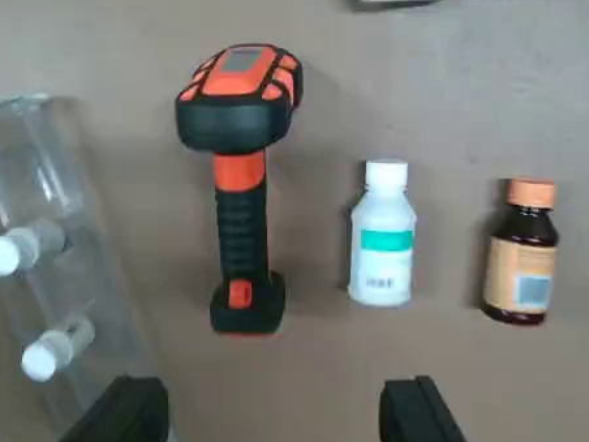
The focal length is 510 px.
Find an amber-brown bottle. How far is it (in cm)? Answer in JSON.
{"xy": [525, 239], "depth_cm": 34.0}
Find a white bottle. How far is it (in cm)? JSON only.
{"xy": [383, 215], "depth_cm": 34.3}
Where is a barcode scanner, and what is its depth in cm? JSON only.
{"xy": [235, 107], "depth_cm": 27.4}
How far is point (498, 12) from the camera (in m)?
0.341
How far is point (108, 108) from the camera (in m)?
0.384
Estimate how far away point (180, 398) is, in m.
0.438
